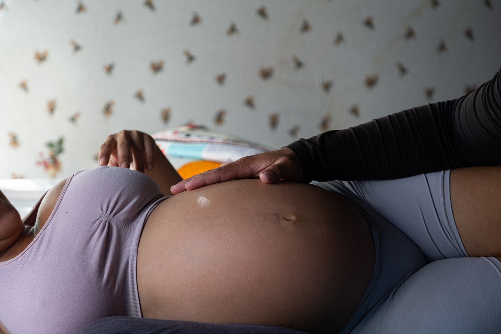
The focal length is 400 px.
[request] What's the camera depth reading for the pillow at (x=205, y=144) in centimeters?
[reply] Roughly 75 centimetres
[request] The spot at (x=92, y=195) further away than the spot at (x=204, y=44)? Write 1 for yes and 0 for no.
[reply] 0
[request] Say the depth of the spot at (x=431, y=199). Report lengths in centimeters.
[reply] Roughly 42 centimetres
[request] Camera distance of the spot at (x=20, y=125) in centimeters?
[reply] Roughly 108 centimetres
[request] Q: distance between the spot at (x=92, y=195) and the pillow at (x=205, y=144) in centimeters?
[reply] Roughly 36 centimetres
